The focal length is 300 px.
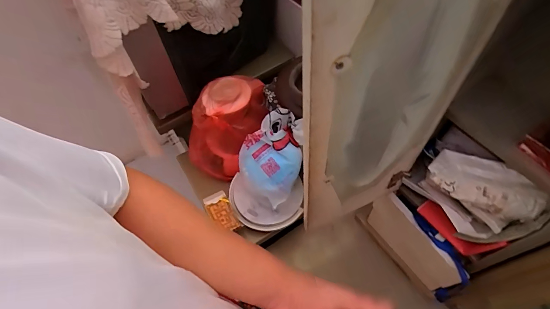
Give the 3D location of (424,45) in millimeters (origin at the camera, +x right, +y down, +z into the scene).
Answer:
(143, -104, 284)

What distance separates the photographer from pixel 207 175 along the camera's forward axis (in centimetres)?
80.6

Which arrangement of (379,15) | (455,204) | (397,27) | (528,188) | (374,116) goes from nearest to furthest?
(379,15), (397,27), (374,116), (528,188), (455,204)

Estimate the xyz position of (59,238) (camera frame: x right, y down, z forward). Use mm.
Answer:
(-138, 54, 190)

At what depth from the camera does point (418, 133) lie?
0.435 metres

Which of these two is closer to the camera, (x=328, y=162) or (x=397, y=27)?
(x=397, y=27)

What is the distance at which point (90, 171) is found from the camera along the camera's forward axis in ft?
0.916

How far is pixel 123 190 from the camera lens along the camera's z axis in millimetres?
320

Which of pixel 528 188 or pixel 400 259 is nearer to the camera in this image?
pixel 528 188

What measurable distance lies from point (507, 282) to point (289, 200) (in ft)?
1.398

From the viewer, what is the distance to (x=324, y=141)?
1.128ft

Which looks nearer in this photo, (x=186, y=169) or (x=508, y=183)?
(x=508, y=183)

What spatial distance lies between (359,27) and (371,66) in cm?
5.7

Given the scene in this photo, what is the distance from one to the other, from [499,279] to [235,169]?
1.896 feet

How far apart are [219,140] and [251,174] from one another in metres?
0.137

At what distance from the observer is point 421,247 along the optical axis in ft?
2.402

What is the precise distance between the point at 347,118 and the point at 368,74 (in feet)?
0.189

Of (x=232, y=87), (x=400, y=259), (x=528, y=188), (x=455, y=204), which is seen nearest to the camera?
(x=528, y=188)

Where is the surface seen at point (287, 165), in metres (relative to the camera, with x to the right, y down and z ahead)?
(0.026, 0.022, 0.617)

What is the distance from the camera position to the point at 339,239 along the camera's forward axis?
869 millimetres

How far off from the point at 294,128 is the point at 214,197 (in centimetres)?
28.3

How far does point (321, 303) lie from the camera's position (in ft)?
1.077

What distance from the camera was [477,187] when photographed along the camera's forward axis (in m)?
0.483
